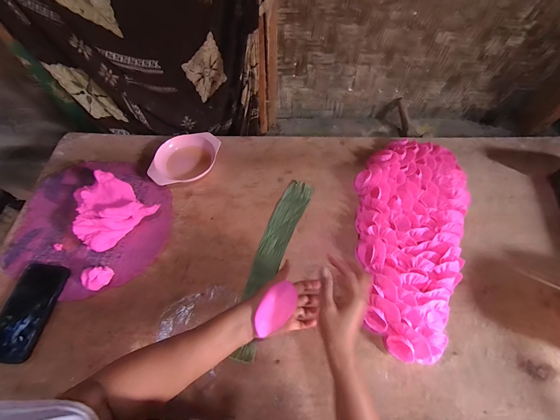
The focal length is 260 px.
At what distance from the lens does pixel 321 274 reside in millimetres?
397

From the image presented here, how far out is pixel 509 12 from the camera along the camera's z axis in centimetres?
62.3

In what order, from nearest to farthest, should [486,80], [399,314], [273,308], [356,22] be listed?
[273,308], [399,314], [356,22], [486,80]

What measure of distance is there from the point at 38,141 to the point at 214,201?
74.1cm

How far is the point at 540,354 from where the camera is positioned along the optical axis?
0.479 m

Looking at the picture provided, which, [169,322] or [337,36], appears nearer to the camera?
[169,322]

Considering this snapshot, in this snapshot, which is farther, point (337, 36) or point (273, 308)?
point (337, 36)

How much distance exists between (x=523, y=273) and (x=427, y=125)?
1.672ft

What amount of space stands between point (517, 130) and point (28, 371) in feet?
4.482

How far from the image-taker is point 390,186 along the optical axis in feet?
1.991

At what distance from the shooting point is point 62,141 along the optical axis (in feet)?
2.306

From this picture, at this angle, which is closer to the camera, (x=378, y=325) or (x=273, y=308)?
(x=273, y=308)

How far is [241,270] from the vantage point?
1.805 feet

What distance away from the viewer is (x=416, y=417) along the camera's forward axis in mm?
433

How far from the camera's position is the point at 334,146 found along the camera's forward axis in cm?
71.8

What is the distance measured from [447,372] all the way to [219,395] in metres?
0.406

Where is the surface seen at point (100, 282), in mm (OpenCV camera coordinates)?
(-347, 140, 500)

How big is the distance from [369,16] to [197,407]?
89.9 cm

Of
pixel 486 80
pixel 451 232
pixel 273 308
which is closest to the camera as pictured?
pixel 273 308

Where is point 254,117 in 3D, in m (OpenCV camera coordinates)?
(-0.069, -0.246, 0.691)

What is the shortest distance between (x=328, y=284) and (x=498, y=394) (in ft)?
1.233

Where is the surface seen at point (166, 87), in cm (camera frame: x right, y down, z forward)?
(-27.5, -29.7, 62.6)

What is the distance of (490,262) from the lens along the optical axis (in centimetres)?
56.3
